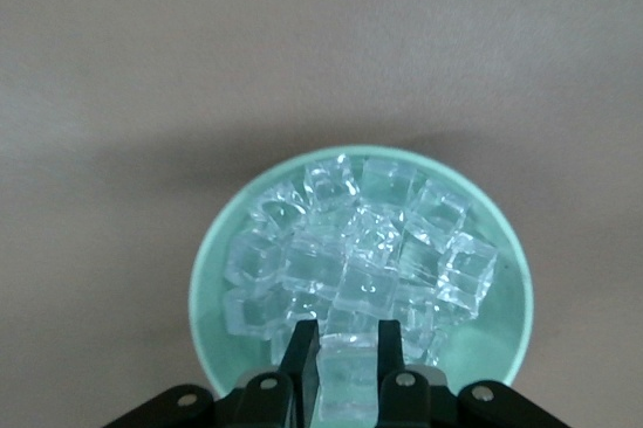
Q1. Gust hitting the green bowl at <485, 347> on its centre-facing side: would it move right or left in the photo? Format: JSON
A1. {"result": "right"}

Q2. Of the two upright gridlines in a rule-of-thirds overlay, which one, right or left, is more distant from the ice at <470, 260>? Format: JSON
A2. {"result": "left"}

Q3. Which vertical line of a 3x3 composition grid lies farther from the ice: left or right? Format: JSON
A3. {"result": "left"}

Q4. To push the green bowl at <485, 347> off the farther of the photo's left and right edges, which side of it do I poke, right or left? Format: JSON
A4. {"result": "right"}

